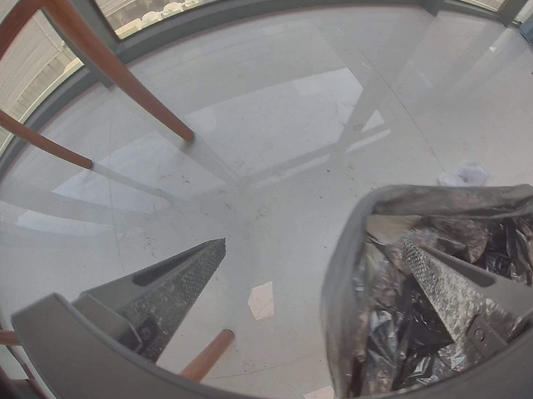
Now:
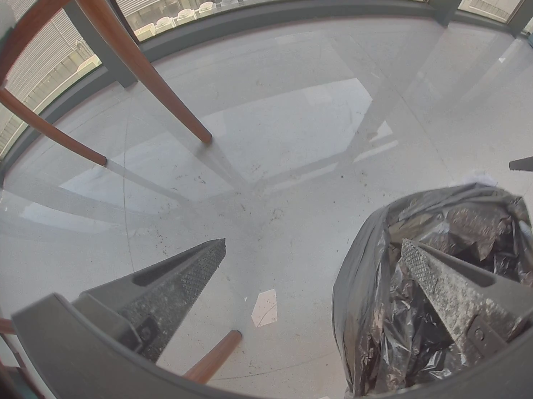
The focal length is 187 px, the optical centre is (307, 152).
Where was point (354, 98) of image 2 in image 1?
[341, 89]
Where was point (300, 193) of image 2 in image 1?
[285, 189]
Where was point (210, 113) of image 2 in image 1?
[193, 110]
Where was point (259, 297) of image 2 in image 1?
[251, 296]
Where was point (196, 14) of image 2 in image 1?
[183, 7]
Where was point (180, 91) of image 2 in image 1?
[162, 89]
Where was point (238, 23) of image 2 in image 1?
[220, 15]
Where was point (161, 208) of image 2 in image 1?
[147, 210]
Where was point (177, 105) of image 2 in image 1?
[155, 105]
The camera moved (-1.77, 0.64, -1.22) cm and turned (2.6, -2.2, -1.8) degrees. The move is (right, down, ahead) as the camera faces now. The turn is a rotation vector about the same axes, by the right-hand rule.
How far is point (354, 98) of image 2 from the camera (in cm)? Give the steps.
Same point in image 1: (341, 89)
Lens distortion: small
Corrected for the turn = (341, 89) rotated by (-2.6, 2.2, 1.8) degrees = (350, 99)
Disparity in x = 350 − 354 = -4 px, too small to triangulate
Depth ≈ 52.2 cm
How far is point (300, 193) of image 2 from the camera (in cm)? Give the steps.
Same point in image 1: (285, 189)
Lens distortion: small
Corrected for the turn = (285, 189) rotated by (-2.6, 2.2, 1.8) degrees = (291, 197)
Disparity in x = 291 − 300 = -9 px, too small to triangulate
Depth ≈ 39.5 cm
